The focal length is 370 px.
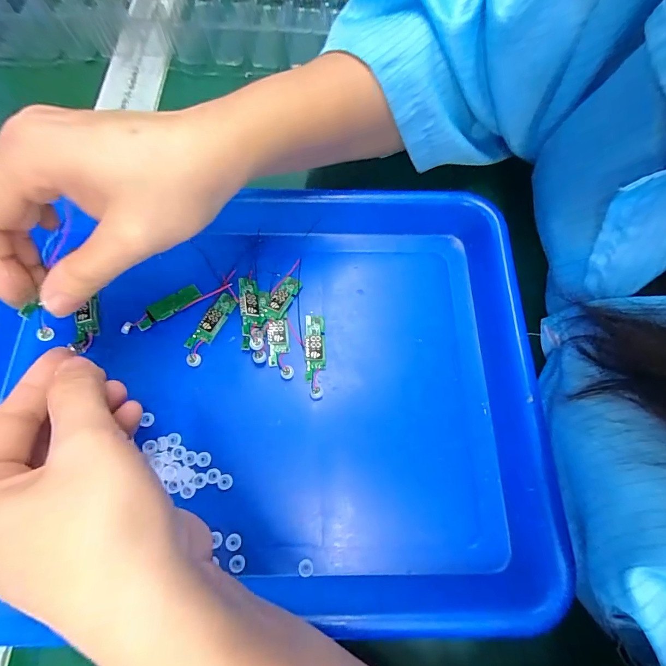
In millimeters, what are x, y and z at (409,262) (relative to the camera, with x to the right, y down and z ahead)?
(54, -50, 262)

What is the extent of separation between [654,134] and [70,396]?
260mm

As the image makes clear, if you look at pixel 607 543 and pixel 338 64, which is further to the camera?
pixel 338 64

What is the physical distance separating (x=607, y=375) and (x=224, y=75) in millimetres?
356

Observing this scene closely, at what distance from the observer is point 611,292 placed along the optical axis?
17.5cm

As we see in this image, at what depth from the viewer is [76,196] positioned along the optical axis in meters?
0.15

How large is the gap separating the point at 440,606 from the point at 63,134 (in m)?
0.25

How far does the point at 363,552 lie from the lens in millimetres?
203

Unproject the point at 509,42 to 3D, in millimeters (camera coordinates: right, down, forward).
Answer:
(94, -155, 199)

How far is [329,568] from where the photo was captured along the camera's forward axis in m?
0.20

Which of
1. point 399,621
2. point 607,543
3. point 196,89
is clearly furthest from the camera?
point 196,89

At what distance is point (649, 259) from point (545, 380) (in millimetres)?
82

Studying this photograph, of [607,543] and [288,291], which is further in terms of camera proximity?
[288,291]

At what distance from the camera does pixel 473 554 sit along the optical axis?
0.653 feet

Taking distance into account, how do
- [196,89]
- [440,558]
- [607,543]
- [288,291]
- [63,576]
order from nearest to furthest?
[63,576]
[607,543]
[440,558]
[288,291]
[196,89]

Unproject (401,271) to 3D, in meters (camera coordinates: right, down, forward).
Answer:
(0.048, -0.043, 0.259)

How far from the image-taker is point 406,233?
0.27 metres

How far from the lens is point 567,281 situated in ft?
0.67

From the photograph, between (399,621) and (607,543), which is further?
(399,621)

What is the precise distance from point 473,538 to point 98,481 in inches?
7.35

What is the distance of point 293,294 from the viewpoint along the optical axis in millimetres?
245

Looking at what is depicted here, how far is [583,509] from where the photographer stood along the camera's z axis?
0.16m

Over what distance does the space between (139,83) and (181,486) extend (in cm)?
32.9
